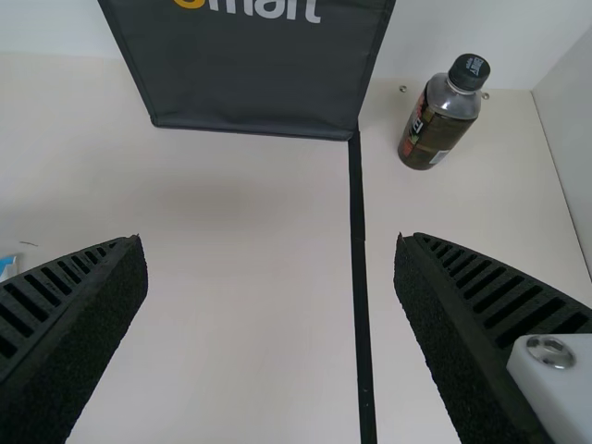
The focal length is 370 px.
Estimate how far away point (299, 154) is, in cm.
52.6
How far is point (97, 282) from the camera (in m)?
0.087
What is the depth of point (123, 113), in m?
0.537
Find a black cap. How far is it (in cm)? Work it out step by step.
Pixel: (469, 72)
Edges: (458, 88), (479, 57)
Size in pixels = √((479 − 458)² + (88 − 57)²) = 37 px
Physical size ≈ 3.9 cm
Distance = focal length × physical size / size in pixels = 370 × 3.9 / 37 = 39.0 cm
